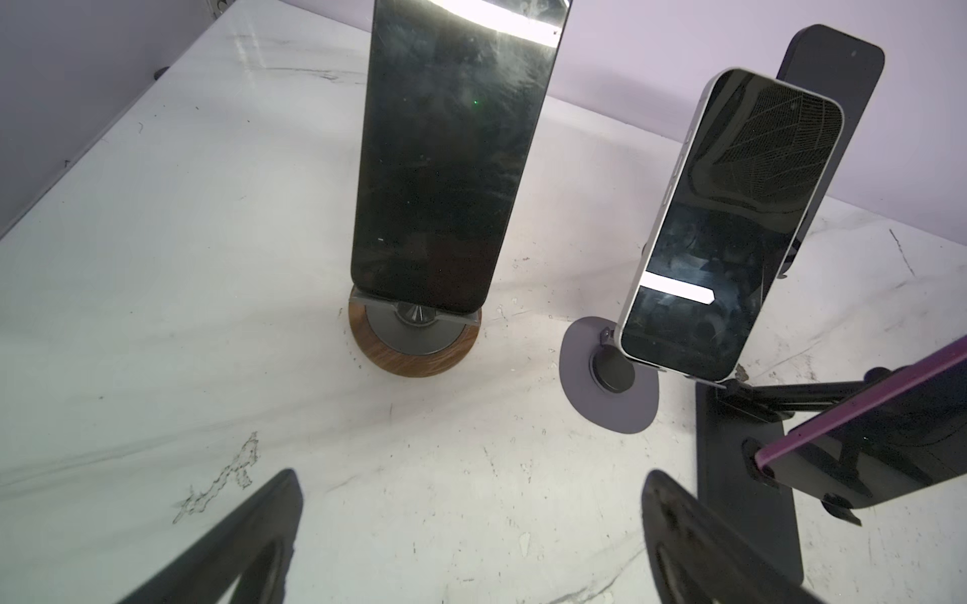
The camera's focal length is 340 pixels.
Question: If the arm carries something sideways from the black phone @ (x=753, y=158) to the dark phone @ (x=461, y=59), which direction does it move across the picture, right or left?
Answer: Left.

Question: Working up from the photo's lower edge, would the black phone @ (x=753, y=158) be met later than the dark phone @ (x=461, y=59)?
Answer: No.

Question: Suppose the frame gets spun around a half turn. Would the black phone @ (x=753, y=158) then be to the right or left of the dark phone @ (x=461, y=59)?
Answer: Left.

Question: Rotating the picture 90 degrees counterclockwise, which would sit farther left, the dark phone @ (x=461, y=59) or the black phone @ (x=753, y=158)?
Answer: The dark phone.

